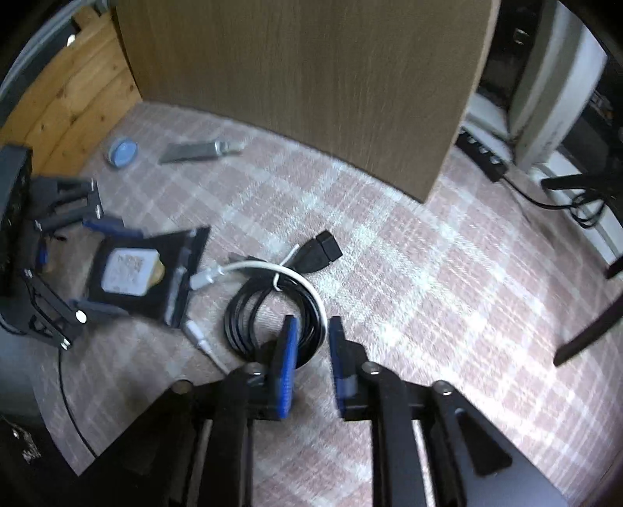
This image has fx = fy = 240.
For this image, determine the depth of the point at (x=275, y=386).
About 7.3 centimetres from the camera.
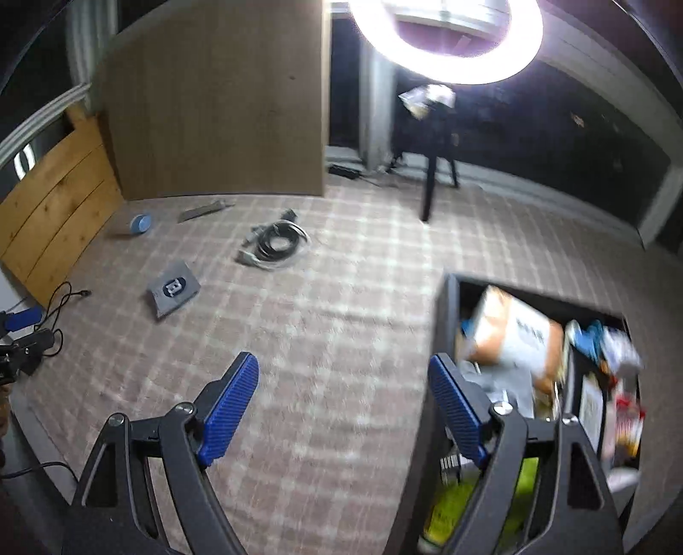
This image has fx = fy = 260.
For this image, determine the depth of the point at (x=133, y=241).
About 39.8 centimetres from the camera.
